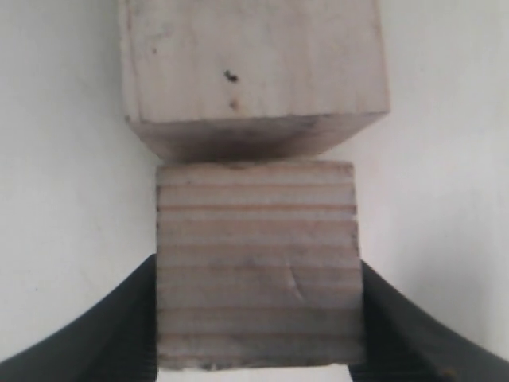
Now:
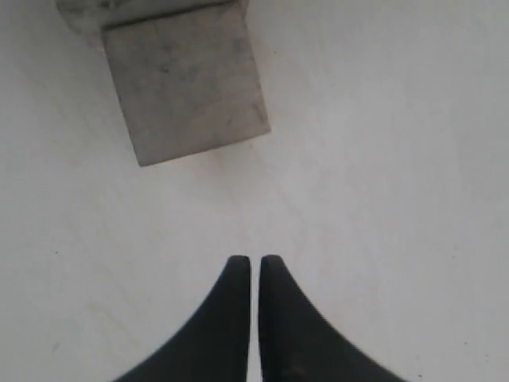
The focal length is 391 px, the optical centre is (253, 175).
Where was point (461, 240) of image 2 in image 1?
out of view
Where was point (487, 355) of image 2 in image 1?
out of view
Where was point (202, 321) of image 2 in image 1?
on the gripper
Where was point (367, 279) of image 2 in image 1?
out of view
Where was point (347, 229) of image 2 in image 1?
out of view
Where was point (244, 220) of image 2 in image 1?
out of view
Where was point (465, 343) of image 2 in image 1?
out of view
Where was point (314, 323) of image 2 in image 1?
on the gripper
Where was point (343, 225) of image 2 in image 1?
out of view
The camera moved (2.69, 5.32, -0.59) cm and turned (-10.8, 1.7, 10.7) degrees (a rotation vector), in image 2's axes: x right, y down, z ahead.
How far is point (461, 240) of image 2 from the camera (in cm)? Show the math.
Same point in image 1: out of view, so can't triangulate
Estimated depth ≈ 16.2 cm
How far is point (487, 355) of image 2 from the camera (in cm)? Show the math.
Same point in image 1: out of view, so can't triangulate
Estimated depth ≈ 16.8 cm
